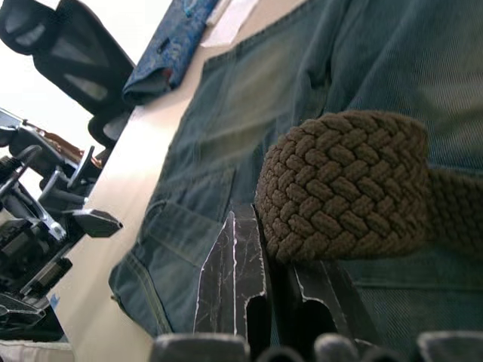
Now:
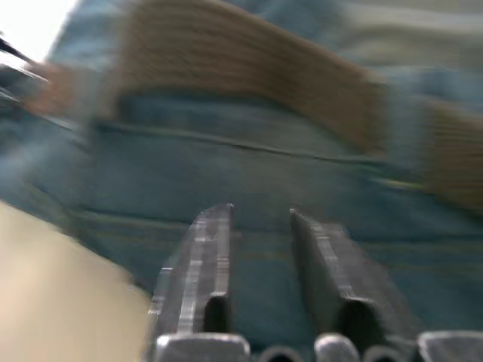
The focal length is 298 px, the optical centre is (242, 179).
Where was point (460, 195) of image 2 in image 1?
out of view
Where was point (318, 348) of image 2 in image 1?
on the gripper
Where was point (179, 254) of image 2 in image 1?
on the gripper
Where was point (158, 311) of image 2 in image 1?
on the gripper
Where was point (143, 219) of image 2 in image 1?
out of view
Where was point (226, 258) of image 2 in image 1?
on the gripper
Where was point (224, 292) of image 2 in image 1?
on the gripper
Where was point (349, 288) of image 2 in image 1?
on the gripper
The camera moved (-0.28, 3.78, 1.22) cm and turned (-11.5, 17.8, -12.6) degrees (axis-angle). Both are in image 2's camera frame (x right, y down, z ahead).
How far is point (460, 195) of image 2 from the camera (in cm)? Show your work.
Match in image 1: out of view, so can't triangulate
Depth by eye: about 9.1 cm
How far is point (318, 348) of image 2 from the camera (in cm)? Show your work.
Match in image 1: it moves with the camera, so can't triangulate
Depth by eye: about 5.0 cm
